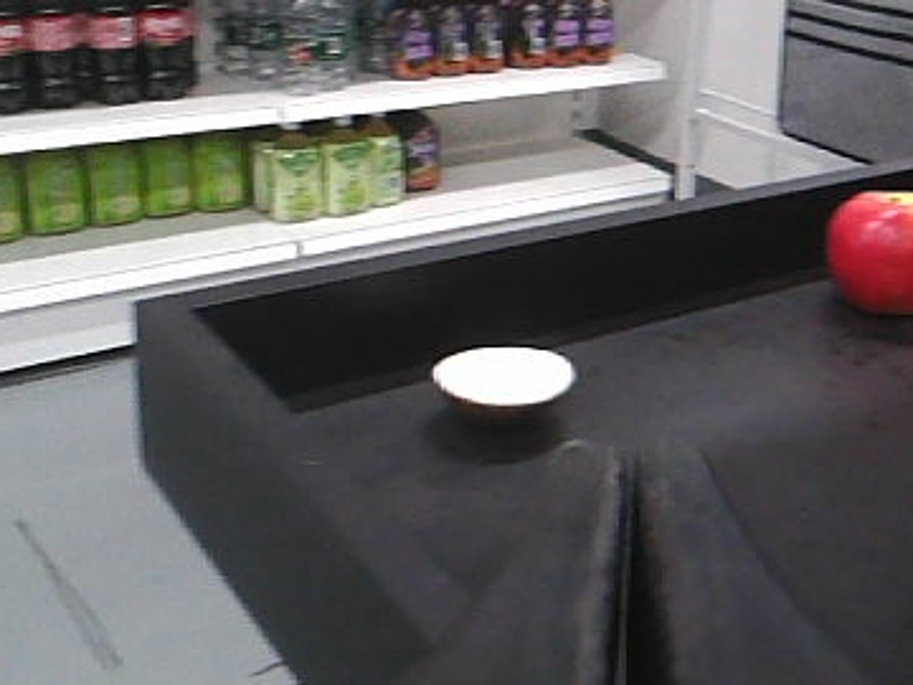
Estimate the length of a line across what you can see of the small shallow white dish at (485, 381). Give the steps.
Real size: about 7.9 cm
Edges: (434, 381), (571, 381)
Size in the image = 571 - 434 = 137 px
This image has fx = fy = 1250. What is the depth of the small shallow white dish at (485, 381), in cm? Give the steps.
Distance from the camera = focal length * real size / size in the image = 1250 * 7.9 / 137 = 72.1 cm
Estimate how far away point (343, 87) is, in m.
2.543
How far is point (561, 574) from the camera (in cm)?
9.0
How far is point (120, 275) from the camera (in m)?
2.274
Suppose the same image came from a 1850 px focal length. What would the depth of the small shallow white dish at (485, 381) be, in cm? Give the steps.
Distance from the camera = focal length * real size / size in the image = 1850 * 7.9 / 137 = 106.7 cm
